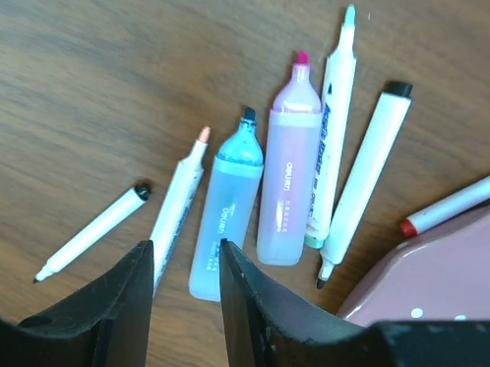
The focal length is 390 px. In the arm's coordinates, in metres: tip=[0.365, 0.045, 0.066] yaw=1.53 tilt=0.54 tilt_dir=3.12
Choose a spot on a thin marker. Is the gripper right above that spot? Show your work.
Thin marker: at (138, 195)
Spot straight below the gripper: (187, 203)
Gap right in the image: about -0.025 m
Gap up in the image: about 0.005 m
Image right, in the arm's axes = (cos(yaw), sin(yaw)) = (cos(1.53), sin(1.53)) = (0.041, 0.999)
Image up, in the arm's axes = (-sin(yaw), cos(yaw)) = (-0.999, 0.041)
Move = gap right * image right + gap up * image up = -0.025 * (0.041, 0.999) + 0.005 * (-0.999, 0.041) = (-0.006, -0.025) m
New position = tip + move = (0.365, 0.045) + (-0.006, -0.025) = (0.359, 0.020) m
Length of the move = sqrt((-0.006)^2 + (-0.025)^2) = 0.026 m
Lined up (within 0.02 m)? 0.026 >= 0.02, so no
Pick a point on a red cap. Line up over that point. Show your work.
Red cap: at (407, 227)
Spot straight below the gripper: (187, 203)
Gap right in the image: about 0.114 m
Gap up in the image: about -0.011 m
Image right, in the arm's axes = (cos(yaw), sin(yaw)) = (cos(1.53), sin(1.53)) = (0.041, 0.999)
Image up, in the arm's axes = (-sin(yaw), cos(yaw)) = (-0.999, 0.041)
Move = gap right * image right + gap up * image up = 0.114 * (0.041, 0.999) + (-0.011) * (-0.999, 0.041) = (0.016, 0.113) m
New position = tip + move = (0.365, 0.045) + (0.016, 0.113) = (0.381, 0.158) m
Length of the move = sqrt(0.016^2 + 0.113^2) = 0.114 m
Lined up before moving (within 0.02 m)? 0.114 >= 0.02, so no
